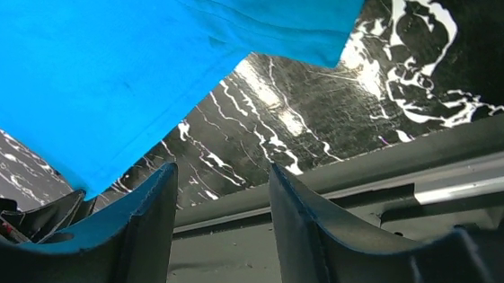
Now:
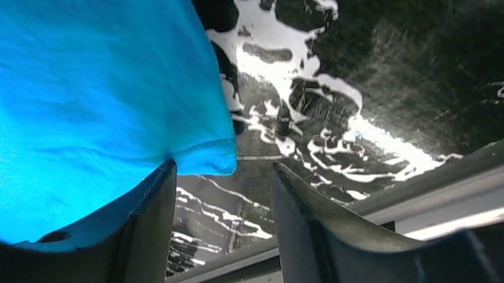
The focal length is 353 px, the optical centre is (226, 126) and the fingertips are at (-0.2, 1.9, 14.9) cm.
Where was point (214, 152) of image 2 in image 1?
[328, 41]
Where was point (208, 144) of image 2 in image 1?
[327, 32]
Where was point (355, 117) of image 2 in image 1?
[441, 50]
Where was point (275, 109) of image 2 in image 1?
[381, 28]
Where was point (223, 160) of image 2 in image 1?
[331, 51]
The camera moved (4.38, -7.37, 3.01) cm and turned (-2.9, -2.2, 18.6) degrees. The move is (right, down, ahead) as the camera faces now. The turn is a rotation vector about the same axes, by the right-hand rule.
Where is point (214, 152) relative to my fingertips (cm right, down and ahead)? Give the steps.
Match in image 1: (328, 41)
Lens distortion: small
Corrected for the turn = (328, 41) rotated by (2.9, 2.2, -18.6) degrees = (308, -10)
Parallax in y = -10 - 152 = -162 px
Pixels from centre = -10 - 126 = -136 px
Depth = (focal length * move down - pixels from centre * move ahead) / parallax = (353 * (-7.37) - (-136) * 3.01) / (-162) = (-2601.61 - (-409.36)) / (-162) = -2192.25 / (-162) = 13.5 cm
Right of the camera = (x - centre x) * depth / focal length = (214 - 226) * 13.5 / 353 = -0.5 cm
Down from the camera = (y - centre y) * depth / focal length = (152 - 126) * 13.5 / 353 = 1.0 cm
Offset = (right, down, depth) - fingertips = (-0.5, 1.0, 13.5) - (-0.2, 1.9, 14.9) = (-0.3, -0.9, -1.4) cm
If I closed now, would that point be between the fingertips? maybe
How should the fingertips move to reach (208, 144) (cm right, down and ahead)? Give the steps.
Match in image 1: (327, 32)
Lens distortion: small
Corrected for the turn = (327, 32) rotated by (2.9, 2.2, -18.6) degrees = (304, -19)
Parallax in y = -19 - 144 = -163 px
Pixels from centre = -19 - 126 = -145 px
Depth = (focal length * move down - pixels from centre * move ahead) / parallax = (353 * (-7.37) - (-145) * 3.01) / (-163) = (-2601.61 - (-436.45)) / (-163) = -2165.16 / (-163) = 13.3 cm
Right of the camera = (x - centre x) * depth / focal length = (208 - 226) * 13.3 / 353 = -0.7 cm
Down from the camera = (y - centre y) * depth / focal length = (144 - 126) * 13.3 / 353 = 0.7 cm
Offset = (right, down, depth) - fingertips = (-0.7, 0.7, 13.3) - (-0.2, 1.9, 14.9) = (-0.5, -1.2, -1.6) cm
If I closed now, would that point be between the fingertips? no
